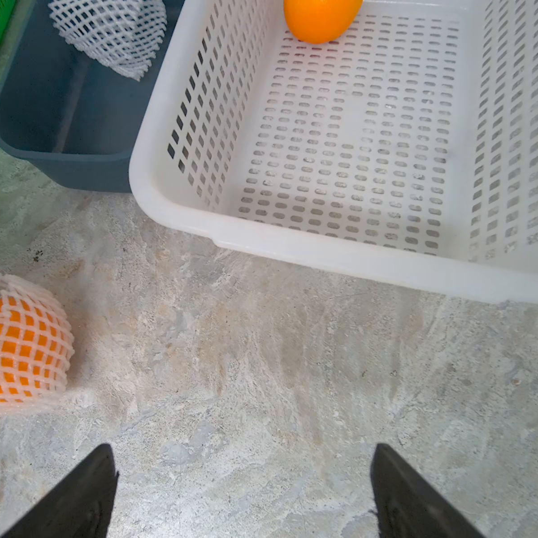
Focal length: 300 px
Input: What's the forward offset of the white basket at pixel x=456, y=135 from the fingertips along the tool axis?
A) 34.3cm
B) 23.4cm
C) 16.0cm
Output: B
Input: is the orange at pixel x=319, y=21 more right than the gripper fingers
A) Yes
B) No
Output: A
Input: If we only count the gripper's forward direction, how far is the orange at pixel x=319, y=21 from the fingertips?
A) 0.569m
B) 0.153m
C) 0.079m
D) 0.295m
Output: D
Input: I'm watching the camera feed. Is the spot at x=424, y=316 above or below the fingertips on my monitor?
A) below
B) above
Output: B
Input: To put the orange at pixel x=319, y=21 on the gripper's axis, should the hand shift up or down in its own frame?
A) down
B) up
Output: B
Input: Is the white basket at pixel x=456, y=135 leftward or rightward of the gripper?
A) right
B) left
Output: A
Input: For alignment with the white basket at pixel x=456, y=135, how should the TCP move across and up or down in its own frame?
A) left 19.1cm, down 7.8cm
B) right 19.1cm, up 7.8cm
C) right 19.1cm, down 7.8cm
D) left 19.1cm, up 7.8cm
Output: B
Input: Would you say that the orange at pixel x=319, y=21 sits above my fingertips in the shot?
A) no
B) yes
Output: B
